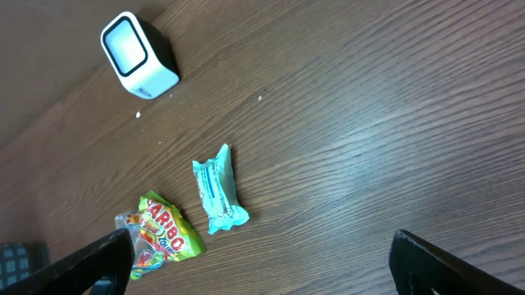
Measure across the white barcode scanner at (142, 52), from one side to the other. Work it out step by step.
True span ≈ 10.7 cm
Edge pixels: (113, 68), (166, 40)
Span in pixels = √((166 − 113)² + (68 − 40)²) = 60 px
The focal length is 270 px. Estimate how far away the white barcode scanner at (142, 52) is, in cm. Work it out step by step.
Distance from the camera = focal length × true span ÷ span in pixels = 270 × 10.7 ÷ 60 = 48.1 cm
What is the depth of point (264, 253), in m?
0.385
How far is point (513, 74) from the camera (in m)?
0.279
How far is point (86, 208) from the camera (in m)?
0.579
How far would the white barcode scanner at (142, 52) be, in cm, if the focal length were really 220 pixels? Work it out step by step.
Distance from the camera = focal length × true span ÷ span in pixels = 220 × 10.7 ÷ 60 = 39.2 cm
